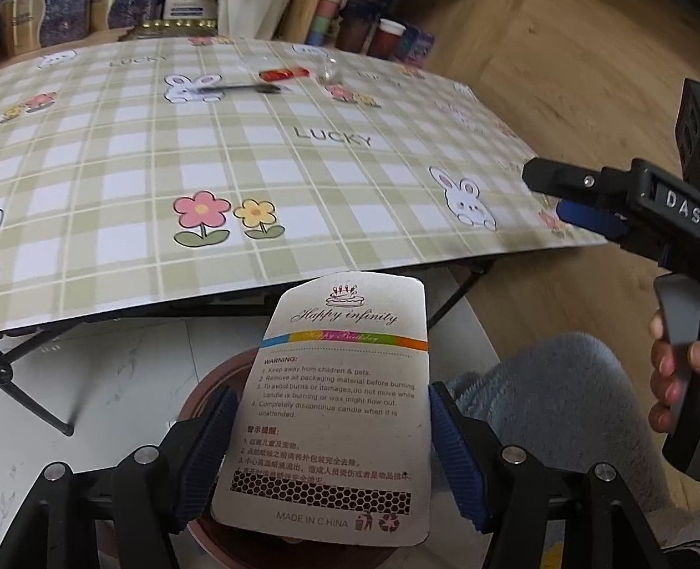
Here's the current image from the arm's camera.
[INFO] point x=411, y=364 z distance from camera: 5 inches
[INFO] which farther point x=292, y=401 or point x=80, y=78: point x=80, y=78
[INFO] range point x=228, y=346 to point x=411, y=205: 21 inches
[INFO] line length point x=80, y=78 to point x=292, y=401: 19 inches
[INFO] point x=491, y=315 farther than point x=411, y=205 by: 25 inches
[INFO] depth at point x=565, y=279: 29 inches
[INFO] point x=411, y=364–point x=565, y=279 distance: 32 inches
